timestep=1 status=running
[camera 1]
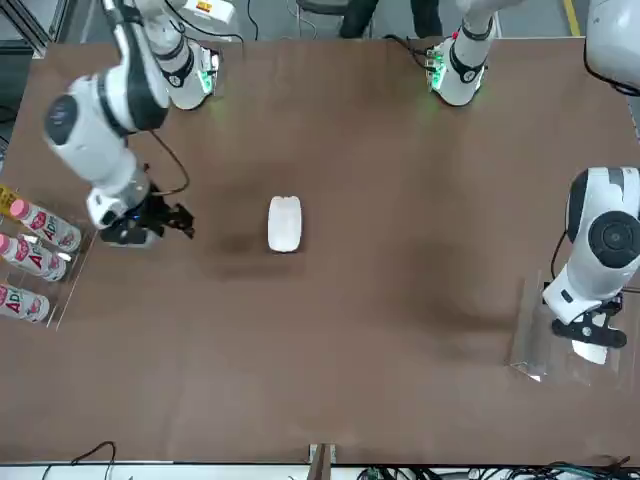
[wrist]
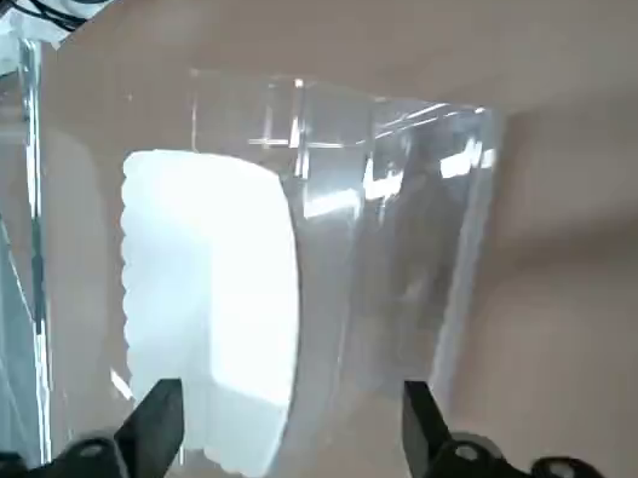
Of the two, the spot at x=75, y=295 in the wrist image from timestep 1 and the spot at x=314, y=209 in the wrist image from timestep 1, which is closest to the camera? spot at x=314, y=209 in the wrist image from timestep 1
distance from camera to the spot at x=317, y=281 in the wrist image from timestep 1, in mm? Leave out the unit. 400
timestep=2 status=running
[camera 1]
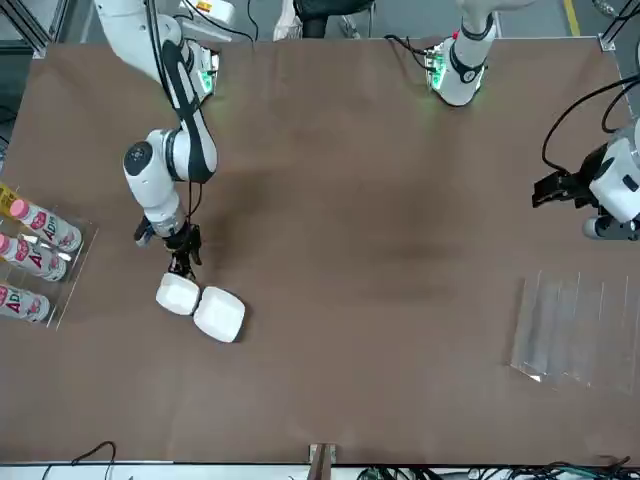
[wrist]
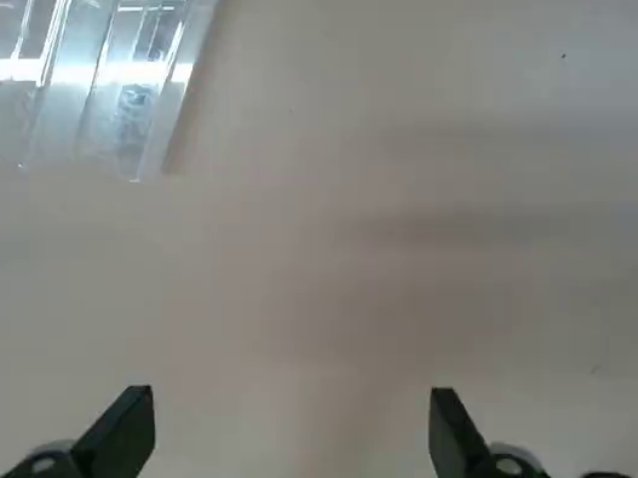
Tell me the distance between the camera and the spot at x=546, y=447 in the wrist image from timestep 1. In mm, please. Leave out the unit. 333
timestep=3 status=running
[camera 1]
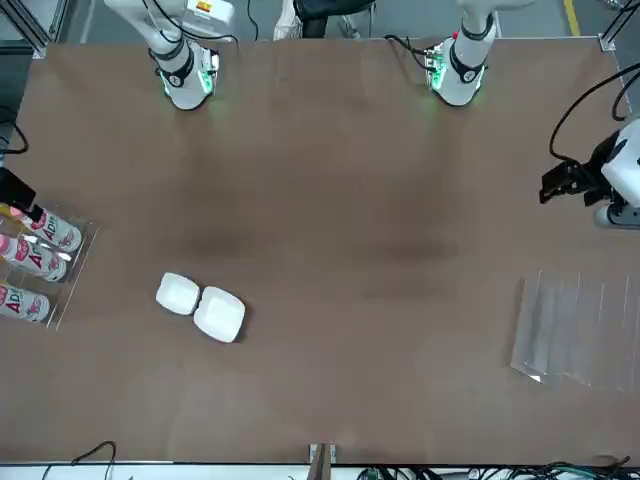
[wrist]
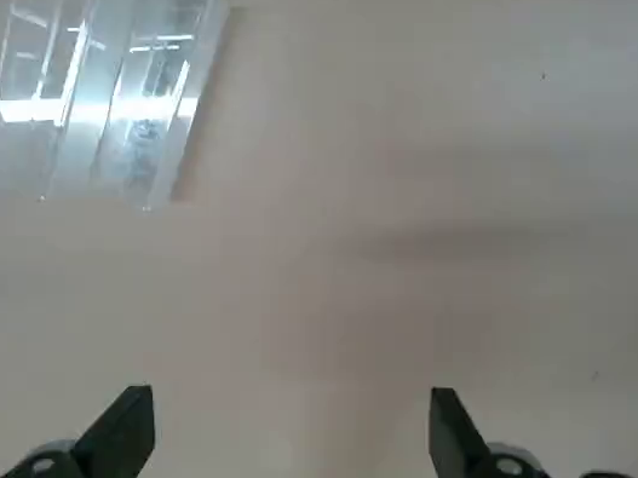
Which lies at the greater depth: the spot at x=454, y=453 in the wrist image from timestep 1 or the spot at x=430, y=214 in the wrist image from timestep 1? spot at x=430, y=214 in the wrist image from timestep 1
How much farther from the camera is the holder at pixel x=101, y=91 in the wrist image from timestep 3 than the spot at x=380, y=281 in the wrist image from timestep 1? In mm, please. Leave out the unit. 169
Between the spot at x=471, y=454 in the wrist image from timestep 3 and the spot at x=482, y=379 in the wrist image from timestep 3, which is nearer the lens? spot at x=471, y=454 in the wrist image from timestep 3
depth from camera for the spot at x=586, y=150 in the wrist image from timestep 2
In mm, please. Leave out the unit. 528
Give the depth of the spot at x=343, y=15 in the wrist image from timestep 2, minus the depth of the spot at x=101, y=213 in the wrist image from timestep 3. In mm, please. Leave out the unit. -80
